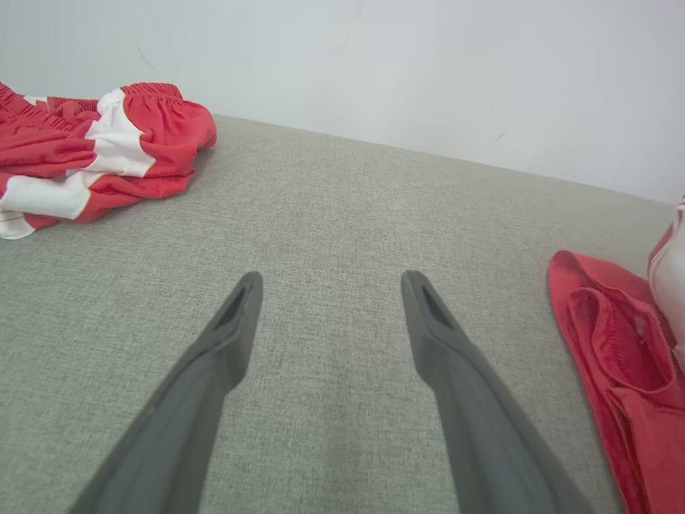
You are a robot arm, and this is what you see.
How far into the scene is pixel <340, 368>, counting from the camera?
17.0 centimeters
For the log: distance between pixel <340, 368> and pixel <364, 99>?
49.4 centimeters
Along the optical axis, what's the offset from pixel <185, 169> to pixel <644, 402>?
-8.0 centimeters
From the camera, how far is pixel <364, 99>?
55.7 centimeters
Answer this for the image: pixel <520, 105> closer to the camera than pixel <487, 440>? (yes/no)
no
